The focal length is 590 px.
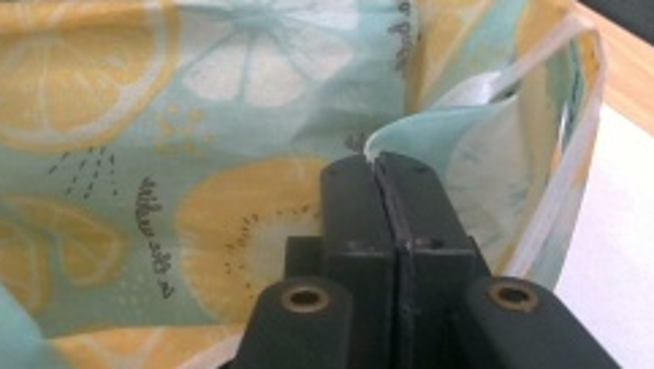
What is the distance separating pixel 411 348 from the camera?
3.11 inches

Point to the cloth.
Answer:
(14,115)

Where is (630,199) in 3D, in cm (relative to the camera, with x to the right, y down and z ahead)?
(17.7, 0.9, 34.5)

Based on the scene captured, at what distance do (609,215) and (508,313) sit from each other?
1.002 feet

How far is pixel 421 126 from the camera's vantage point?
11.9 centimetres

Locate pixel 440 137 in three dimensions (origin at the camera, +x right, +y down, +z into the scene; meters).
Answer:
(0.023, -0.010, 0.119)

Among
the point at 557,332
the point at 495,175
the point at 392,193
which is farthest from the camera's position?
the point at 495,175

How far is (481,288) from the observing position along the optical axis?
7.3 cm

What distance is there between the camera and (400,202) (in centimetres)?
9.1

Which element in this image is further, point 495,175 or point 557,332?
point 495,175

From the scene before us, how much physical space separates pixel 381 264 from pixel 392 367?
0.047 ft

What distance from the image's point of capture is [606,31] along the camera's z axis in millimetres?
468

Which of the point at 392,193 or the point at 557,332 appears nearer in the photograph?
the point at 557,332

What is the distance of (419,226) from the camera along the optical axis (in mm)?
84

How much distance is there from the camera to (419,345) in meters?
0.08

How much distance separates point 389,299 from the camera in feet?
0.26

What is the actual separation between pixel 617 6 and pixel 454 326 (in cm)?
159.8

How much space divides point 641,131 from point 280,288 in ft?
1.21
